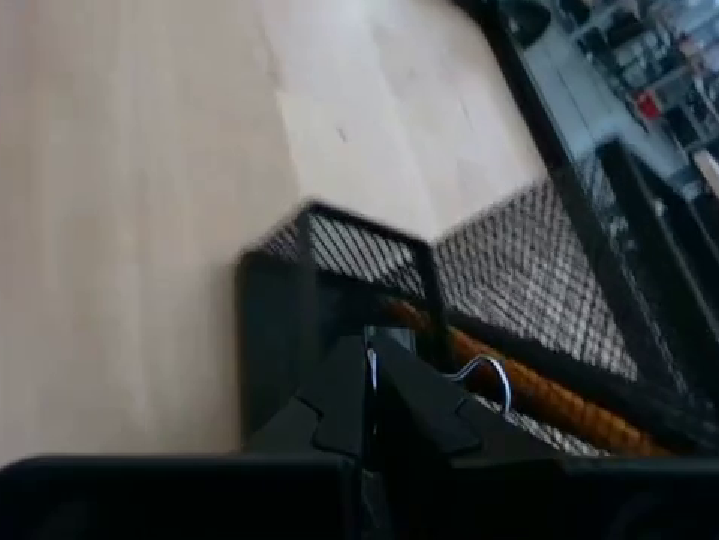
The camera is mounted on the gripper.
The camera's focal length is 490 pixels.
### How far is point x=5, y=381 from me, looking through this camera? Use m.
approx. 0.096 metres

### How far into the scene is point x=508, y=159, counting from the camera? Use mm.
approx. 381 millimetres

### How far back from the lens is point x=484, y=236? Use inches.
approx. 5.7 inches

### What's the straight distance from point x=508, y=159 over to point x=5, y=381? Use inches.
approx. 14.1 inches

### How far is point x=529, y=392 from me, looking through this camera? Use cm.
approx. 12.4 centimetres

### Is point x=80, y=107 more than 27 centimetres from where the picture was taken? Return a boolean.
false

